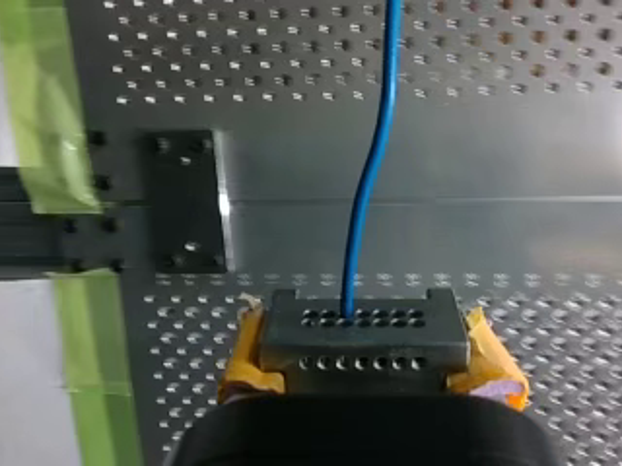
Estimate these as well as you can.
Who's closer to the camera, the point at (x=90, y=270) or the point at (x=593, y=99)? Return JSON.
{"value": "point at (x=593, y=99)"}
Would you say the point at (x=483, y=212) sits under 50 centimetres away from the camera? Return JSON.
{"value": true}
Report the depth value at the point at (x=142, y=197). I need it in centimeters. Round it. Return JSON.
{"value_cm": 42}
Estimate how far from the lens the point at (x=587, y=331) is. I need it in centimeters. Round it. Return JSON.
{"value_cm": 39}
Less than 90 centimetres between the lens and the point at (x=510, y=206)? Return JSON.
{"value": true}
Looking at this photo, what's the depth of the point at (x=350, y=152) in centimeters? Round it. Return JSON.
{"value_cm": 39}
